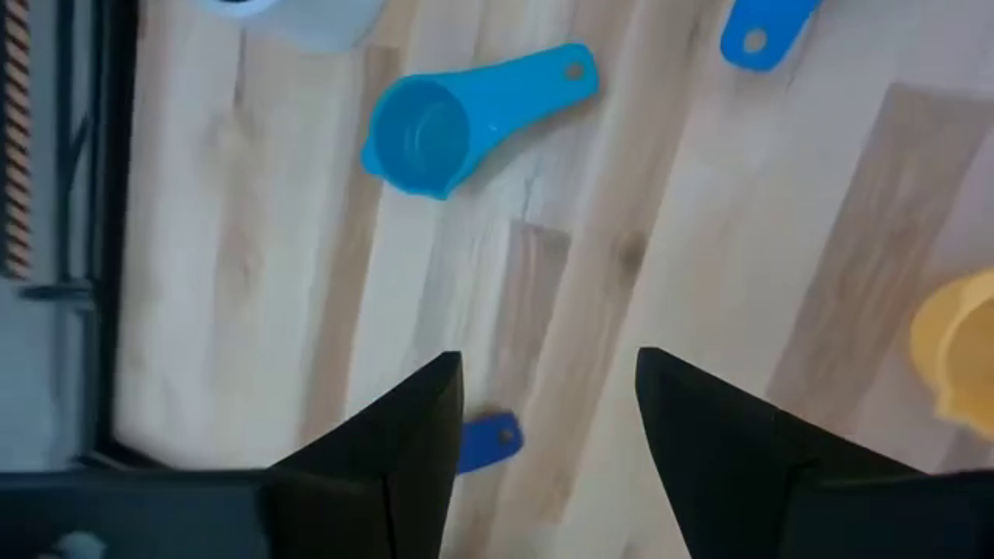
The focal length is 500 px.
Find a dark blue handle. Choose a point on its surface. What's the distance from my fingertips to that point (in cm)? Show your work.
Where the fingertips would meet: at (548, 373), depth ≈ 11.0 cm
Dark blue handle: at (490, 440), depth ≈ 33.1 cm
Ahead = object depth − fingertip depth = 33.1 − 11.0 = 22.1 cm
Right of the fingertips ≈ -1.8 cm
Down from the fingertips ≈ 8.3 cm
Distance = √(ahead² + right² + down²) = √(22.1² + (-1.8)² + 8.3²) = 23.7 cm
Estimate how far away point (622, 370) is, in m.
0.308
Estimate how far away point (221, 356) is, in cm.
40.4
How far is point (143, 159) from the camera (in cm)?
39.5
